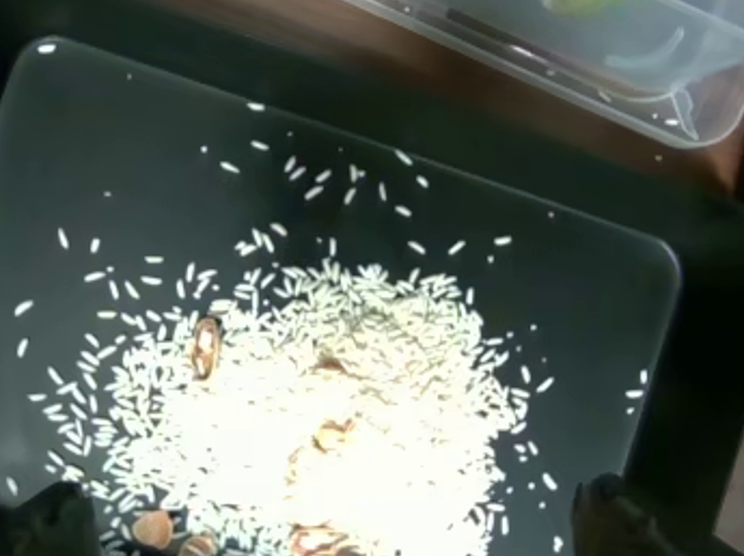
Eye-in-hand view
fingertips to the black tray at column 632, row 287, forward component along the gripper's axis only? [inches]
Roughly 6.0 in.
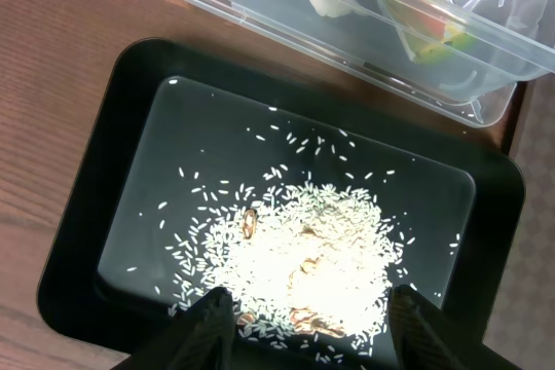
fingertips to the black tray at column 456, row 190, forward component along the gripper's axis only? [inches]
Roughly 6.1 in.
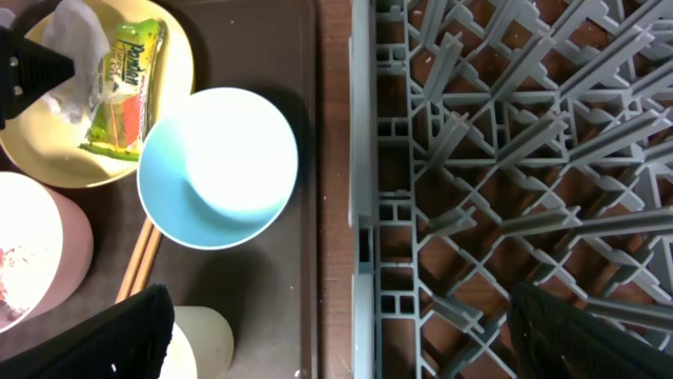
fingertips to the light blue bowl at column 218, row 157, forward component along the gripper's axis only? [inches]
Roughly 7.9 in.
